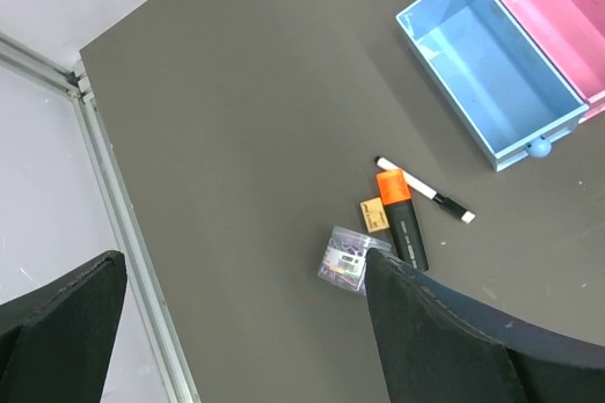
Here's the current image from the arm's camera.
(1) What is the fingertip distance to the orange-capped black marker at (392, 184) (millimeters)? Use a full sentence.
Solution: The Euclidean distance from the gripper fingertips to the orange-capped black marker at (392, 184) is 342 millimeters.
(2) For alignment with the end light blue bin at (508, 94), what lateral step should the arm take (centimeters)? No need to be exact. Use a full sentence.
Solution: Seen from the wrist camera, the end light blue bin at (508, 94) is offset from the fingertips by 26 centimeters right.
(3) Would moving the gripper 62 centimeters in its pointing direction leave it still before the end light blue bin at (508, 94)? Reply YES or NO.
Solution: NO
